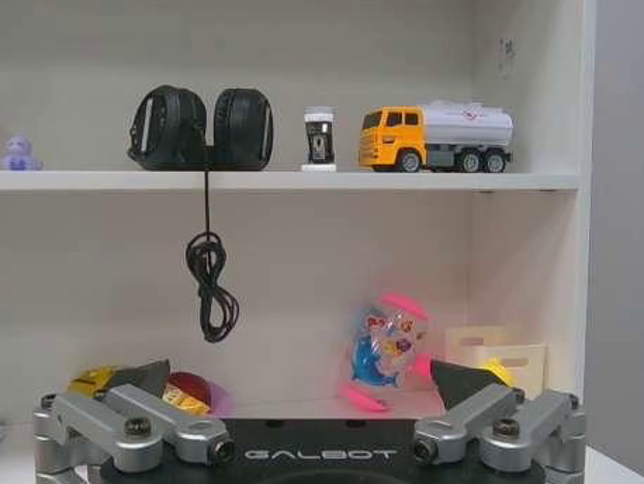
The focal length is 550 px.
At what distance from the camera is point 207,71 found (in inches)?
31.28

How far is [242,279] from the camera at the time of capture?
826 mm

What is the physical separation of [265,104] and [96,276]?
1.172ft

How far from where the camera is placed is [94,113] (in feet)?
2.467

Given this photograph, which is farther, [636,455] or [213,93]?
[636,455]

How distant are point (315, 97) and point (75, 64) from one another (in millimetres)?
350

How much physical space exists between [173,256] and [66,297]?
0.161 m

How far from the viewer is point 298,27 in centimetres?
82.9

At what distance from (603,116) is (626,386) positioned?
0.525 meters

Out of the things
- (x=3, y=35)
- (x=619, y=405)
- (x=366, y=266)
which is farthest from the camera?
(x=619, y=405)

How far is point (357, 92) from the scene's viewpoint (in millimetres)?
866

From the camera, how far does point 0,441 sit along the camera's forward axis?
68.5cm

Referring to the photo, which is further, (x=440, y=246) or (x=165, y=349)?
(x=440, y=246)

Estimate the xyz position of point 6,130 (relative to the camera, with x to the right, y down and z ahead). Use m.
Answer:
(-0.432, -0.153, 0.718)

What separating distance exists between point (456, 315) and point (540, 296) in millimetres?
180

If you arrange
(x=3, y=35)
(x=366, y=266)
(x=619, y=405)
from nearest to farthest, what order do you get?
(x=3, y=35) < (x=366, y=266) < (x=619, y=405)

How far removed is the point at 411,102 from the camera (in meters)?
0.895

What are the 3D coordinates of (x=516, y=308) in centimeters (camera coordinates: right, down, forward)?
(28.6, 9.9, 83.8)

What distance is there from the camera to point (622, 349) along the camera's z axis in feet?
3.650

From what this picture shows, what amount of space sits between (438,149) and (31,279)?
582mm

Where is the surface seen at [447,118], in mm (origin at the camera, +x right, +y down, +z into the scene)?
(161, -159, 726)

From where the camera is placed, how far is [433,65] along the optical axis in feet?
2.958

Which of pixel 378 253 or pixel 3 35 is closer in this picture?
pixel 3 35
